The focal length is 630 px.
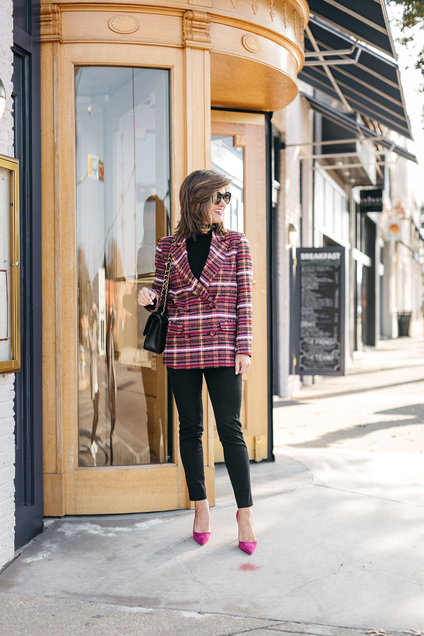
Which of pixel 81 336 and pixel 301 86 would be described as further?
pixel 301 86

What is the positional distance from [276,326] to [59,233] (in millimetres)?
5905

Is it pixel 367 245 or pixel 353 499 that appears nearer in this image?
pixel 353 499

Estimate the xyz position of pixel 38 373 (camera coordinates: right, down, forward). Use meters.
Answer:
(-0.97, 0.31, 3.52)

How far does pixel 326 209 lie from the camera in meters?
12.4

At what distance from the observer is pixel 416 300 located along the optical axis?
62.4 meters

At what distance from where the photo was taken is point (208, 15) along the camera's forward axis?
3.74 meters

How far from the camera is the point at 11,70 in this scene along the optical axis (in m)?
3.12

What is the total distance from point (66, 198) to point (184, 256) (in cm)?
91

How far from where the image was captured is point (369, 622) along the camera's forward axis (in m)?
2.45

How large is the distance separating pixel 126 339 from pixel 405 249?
122 feet

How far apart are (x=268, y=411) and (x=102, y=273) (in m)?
2.06

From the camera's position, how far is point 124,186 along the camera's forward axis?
3.83 meters

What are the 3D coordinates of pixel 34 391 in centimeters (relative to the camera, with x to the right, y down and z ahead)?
(-98, 41, 348)

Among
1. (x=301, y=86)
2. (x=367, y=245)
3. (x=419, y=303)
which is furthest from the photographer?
(x=419, y=303)

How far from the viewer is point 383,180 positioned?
1661 cm

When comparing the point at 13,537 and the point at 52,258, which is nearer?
the point at 13,537

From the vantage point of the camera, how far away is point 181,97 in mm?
3766

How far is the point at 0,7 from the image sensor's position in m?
3.00

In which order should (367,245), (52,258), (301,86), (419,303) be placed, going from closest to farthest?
(52,258) → (301,86) → (367,245) → (419,303)

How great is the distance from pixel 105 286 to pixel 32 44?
140 cm

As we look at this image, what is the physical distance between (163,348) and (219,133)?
2.33m

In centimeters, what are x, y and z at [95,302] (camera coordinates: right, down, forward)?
(-70, -9, 381)
